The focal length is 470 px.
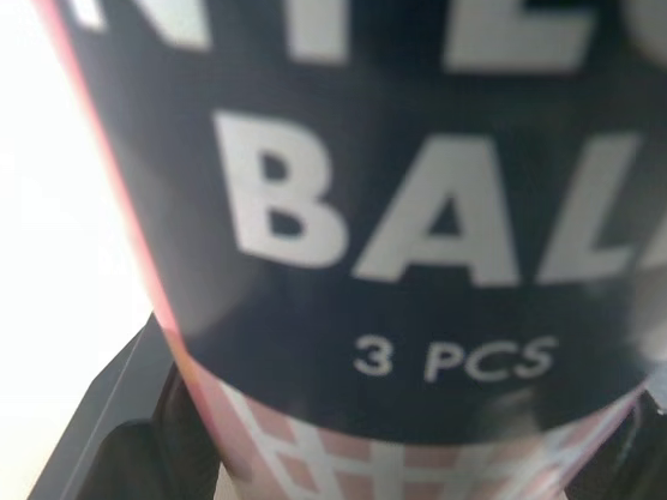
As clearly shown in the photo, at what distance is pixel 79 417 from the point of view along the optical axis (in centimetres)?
5.7

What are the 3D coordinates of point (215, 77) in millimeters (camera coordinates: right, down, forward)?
(-9, -13, 36)

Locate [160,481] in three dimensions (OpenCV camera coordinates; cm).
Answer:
(-2.2, 3.0, 6.0)

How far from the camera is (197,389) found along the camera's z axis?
0.056 metres

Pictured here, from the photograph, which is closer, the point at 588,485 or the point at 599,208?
the point at 599,208

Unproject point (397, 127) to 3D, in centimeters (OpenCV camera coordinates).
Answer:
(0.5, -0.9, 3.5)

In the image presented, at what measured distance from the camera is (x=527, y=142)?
3.5cm

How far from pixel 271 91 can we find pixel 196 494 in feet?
0.189

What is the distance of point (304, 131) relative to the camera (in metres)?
0.036

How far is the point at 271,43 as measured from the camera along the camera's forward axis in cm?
3.4

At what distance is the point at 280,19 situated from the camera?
33 mm

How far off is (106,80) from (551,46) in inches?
1.44

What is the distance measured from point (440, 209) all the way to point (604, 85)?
0.58 inches

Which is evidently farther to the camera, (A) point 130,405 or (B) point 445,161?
(A) point 130,405

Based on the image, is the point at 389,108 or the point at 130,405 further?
the point at 130,405

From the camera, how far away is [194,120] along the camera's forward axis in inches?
1.52

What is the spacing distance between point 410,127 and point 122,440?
0.049 m

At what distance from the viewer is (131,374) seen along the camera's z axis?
0.060 m

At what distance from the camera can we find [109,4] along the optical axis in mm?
37
